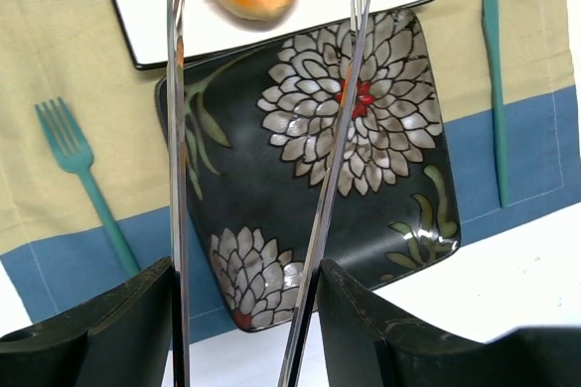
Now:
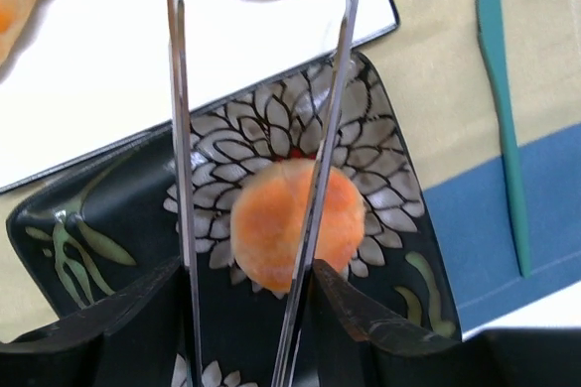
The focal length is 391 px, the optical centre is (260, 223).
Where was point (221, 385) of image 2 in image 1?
[276, 261]
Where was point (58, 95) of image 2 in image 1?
[200, 7]
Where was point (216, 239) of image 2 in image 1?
[290, 136]
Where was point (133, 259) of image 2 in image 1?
[228, 141]
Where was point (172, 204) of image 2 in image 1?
[264, 104]
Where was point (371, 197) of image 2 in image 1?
[404, 120]
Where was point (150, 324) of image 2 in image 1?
on the gripper
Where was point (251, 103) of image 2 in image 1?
[335, 33]
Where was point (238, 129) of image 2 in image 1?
[321, 53]
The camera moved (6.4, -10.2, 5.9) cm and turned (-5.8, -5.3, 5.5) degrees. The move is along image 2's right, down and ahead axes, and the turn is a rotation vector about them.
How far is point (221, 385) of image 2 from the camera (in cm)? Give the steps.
Same point in image 1: (276, 261)
Lens distortion: small
With the camera's turn undone = (276, 261) rotated by (5.8, 5.3, -5.5) degrees = (314, 218)
Parallax in y = 218 − 385 = -167 px
Pixels from centre = 218 − 223 = -5 px
Depth = (focal length × move down − pixels from centre × move ahead) / parallax = (391 × (-10.2) − (-5) × 5.9) / (-167) = (-3988.2 − (-29.5)) / (-167) = -3958.7 / (-167) = 23.7 cm
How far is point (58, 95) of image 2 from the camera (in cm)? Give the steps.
Same point in image 1: (200, 7)
Lens distortion: small
With the camera's turn undone = (200, 7) rotated by (5.8, 5.3, -5.5) degrees = (211, -39)
Parallax in x = 211 − 58 = 153 px
Pixels from centre = 211 − 260 = -49 px
Depth = (focal length × move right − pixels from centre × move ahead) / parallax = (391 × 6.4 − (-49) × 5.9) / 153 = (2502.4 − (-289.1)) / 153 = 2791.5 / 153 = 18.2 cm
